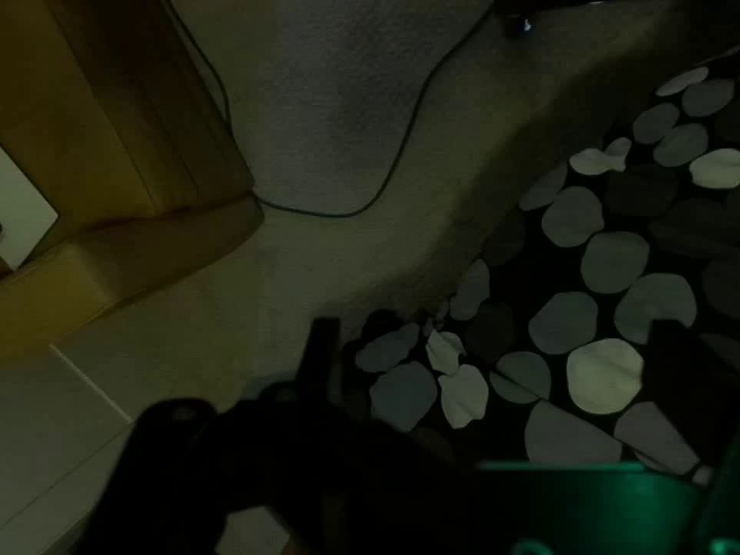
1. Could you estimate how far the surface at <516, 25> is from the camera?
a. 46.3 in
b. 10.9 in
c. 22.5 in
a
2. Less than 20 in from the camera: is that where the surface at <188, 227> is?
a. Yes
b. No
b
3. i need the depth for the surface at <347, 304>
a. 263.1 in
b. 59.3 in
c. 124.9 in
b
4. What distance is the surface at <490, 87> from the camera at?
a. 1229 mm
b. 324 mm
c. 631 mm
a
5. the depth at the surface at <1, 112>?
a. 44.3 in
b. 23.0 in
a
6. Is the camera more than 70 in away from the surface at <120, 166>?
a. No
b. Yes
a
